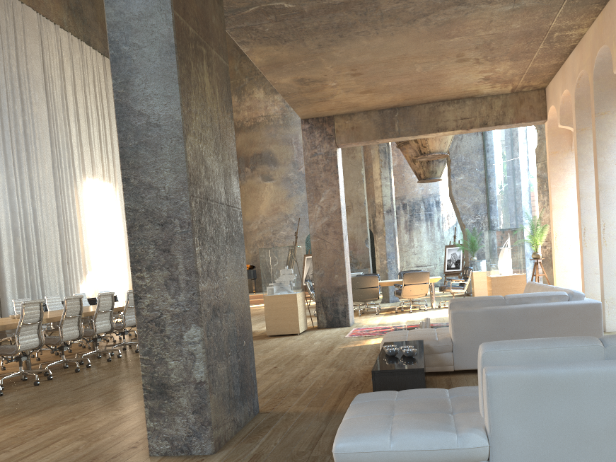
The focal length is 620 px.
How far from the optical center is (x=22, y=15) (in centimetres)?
1711

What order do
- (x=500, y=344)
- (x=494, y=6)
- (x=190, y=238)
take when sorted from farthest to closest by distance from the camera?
1. (x=494, y=6)
2. (x=190, y=238)
3. (x=500, y=344)

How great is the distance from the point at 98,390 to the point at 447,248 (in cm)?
1559

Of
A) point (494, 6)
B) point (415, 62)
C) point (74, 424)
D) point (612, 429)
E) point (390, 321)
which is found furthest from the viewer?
point (390, 321)

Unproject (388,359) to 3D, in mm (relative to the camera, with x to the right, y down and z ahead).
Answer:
(627, 996, 4743)

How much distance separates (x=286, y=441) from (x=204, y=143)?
80.9 inches

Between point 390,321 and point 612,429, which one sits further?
point 390,321

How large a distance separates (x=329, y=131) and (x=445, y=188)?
14.1 m

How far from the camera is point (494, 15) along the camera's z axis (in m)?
7.50

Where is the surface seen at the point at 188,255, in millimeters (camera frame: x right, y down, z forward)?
(-744, 152, 3885)

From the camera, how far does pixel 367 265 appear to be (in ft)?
60.0

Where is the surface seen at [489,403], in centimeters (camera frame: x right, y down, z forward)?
(78, 74, 261)

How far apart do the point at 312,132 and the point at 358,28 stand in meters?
4.16

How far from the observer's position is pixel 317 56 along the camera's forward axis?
27.6 ft

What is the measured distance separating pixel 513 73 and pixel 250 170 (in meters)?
16.9

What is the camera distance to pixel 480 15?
7491 mm

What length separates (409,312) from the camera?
1332 centimetres

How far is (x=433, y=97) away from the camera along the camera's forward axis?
429 inches

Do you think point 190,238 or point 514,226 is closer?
point 190,238

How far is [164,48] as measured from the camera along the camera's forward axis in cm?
397

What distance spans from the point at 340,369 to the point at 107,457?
126 inches

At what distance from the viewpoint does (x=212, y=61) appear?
465 centimetres

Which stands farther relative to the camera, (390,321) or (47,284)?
(47,284)
